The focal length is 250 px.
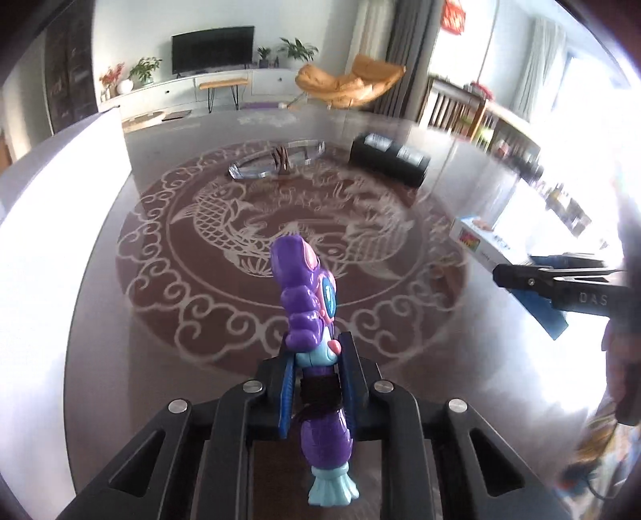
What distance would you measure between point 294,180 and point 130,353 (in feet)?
0.747

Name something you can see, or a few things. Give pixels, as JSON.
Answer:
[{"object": "clear glass tray", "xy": [248, 172]}, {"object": "box", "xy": [480, 236]}]

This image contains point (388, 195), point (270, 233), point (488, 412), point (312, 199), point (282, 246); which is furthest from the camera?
point (388, 195)

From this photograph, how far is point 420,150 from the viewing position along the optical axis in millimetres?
403

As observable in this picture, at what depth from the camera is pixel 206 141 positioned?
30.5 cm

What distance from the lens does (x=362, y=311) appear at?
0.167 meters

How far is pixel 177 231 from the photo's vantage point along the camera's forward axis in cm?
18.8

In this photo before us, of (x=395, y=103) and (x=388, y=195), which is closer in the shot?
(x=388, y=195)

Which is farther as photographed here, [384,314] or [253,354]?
[384,314]

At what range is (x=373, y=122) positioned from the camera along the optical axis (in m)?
0.468

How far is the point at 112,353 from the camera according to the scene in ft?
0.380

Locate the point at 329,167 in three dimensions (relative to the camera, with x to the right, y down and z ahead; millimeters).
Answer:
(18, -137, 287)

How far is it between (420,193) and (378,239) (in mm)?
131

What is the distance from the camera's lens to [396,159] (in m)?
0.269

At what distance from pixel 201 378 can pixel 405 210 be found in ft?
0.816

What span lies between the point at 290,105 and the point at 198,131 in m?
2.086

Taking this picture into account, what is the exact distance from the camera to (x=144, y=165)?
25.5cm

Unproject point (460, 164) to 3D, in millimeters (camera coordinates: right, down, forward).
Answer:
(308, -238, 414)
